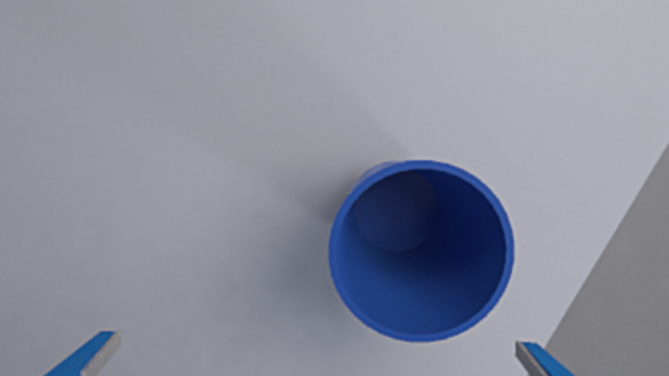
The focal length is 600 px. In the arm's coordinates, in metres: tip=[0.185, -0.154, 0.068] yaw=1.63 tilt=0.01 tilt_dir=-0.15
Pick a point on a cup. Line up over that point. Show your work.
Cup: pixel (421, 250)
Where the gripper would land: (321, 226)
Offset right in the picture: about 0.048 m
Offset up in the picture: about -0.009 m
Picture right, in the arm's axes = (cos(yaw), sin(yaw)) = (cos(1.63), sin(1.63)) = (-0.059, 0.998)
Picture up, in the arm's axes = (-sin(yaw), cos(yaw)) = (-0.998, -0.059)
Move = offset right * picture right + offset up * picture up = 0.048 * (-0.059, 0.998) + (-0.009) * (-0.998, -0.059) = (0.006, 0.048) m
Target = tip + move = (0.185, -0.154) + (0.006, 0.048) = (0.191, -0.106) m
Length of the move = sqrt(0.006^2 + 0.048^2) = 0.048 m
Lined up already (within 0.02 m)? 0.048 >= 0.02, so no
